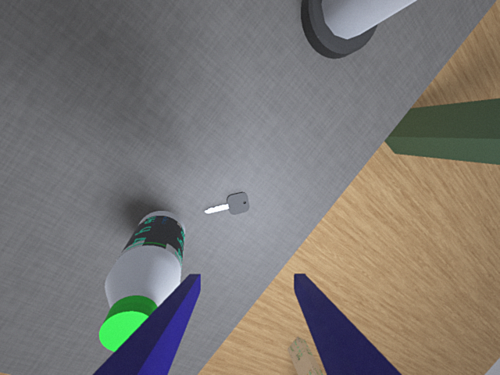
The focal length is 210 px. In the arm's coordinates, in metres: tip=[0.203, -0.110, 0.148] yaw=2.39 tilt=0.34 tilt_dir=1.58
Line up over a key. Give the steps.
Key: pixel (233, 204)
Where the gripper would land: (219, 202)
Error right in the picture ~ 0.016 m
Error up in the picture ~ -0.001 m
Picture right, in the arm's axes = (cos(yaw), sin(yaw)) = (cos(2.39), sin(2.39)) = (-0.731, 0.683)
Picture up, in the arm's axes = (-sin(yaw), cos(yaw)) = (-0.683, -0.731)
Move = error right * picture right + error up * picture up = 0.016 * (-0.731, 0.683) + (-0.001) * (-0.683, -0.731) = (-0.011, 0.012) m
Target = tip + move = (0.203, -0.110) + (-0.011, 0.012) = (0.192, -0.098) m
Length of the move = sqrt((-0.011)**2 + 0.012**2) = 0.016 m
Lined up before moving (within 0.02 m)? 0.016 < 0.02, so yes
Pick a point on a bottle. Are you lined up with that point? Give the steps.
Bottle: pixel (143, 276)
Where the gripper would land: (219, 202)
Error right in the picture ~ -0.066 m
Error up in the picture ~ -0.013 m
Picture right, in the arm's axes = (cos(yaw), sin(yaw)) = (cos(2.39), sin(2.39)) = (-0.731, 0.683)
Picture up, in the arm's axes = (-sin(yaw), cos(yaw)) = (-0.683, -0.731)
Move = error right * picture right + error up * picture up = -0.066 * (-0.731, 0.683) + (-0.013) * (-0.683, -0.731) = (0.057, -0.036) m
Target = tip + move = (0.203, -0.110) + (0.057, -0.036) = (0.260, -0.146) m
Length of the move = sqrt(0.057**2 + (-0.036)**2) = 0.067 m
Lined up (within 0.02 m)? 0.067 >= 0.02, so no
